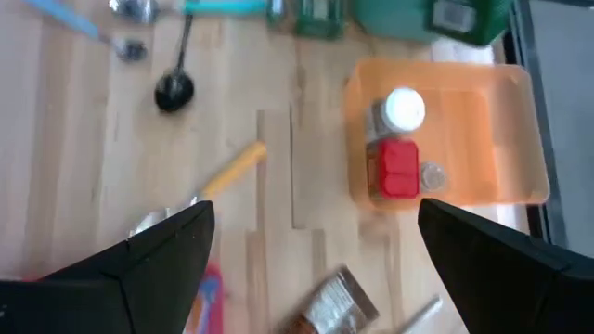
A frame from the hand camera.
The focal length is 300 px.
Would a 3 centimeters slot accommodate the white-capped jar at (404,109) widthwise? Return a boolean. false
I want to know how far the red-capped jar at (399,173) is from the camera. Answer in centimetres. approx. 32.8 centimeters
Along whichever side is longest, how long is the white-capped jar at (404,109)? Answer in centimetres. approx. 6.3 centimeters
Tell me the distance from the viewpoint to the white-capped jar at (404,109). Answer in centimetres. approx. 31.3 centimeters
